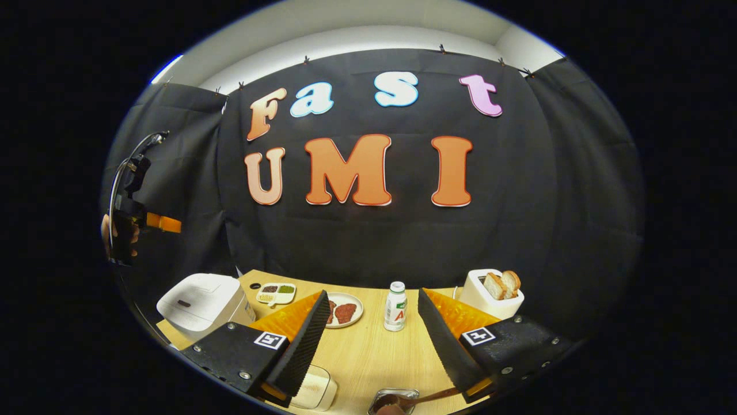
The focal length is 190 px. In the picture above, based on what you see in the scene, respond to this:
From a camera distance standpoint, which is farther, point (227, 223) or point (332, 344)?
point (227, 223)

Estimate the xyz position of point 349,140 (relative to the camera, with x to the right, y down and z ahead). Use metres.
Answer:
(-0.078, -0.321, 0.689)

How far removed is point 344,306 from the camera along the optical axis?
0.564 meters

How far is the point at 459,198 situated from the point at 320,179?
0.567m

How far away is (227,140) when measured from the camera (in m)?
0.834

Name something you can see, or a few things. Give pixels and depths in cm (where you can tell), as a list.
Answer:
- metal chopstick holder (382, 399)
- wooden table (369, 351)
- pale container (313, 389)
- cooker (201, 297)
- bottle (395, 297): 41.3 cm
- brown wooden spoon (435, 396)

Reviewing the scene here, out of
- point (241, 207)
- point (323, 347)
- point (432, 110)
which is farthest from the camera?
point (241, 207)

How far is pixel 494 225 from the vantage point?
0.629 metres

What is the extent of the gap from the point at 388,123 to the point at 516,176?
580 millimetres

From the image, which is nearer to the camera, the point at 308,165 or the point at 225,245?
the point at 308,165

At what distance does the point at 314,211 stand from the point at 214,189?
77.1 cm

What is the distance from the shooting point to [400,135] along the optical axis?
0.647 metres

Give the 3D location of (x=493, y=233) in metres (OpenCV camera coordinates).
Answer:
(0.516, 0.101, 0.636)

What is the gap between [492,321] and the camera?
0.074 metres

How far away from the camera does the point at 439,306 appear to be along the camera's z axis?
0.109 metres

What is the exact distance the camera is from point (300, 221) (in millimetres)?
814

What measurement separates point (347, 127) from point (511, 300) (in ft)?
2.802

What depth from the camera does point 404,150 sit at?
2.151 feet
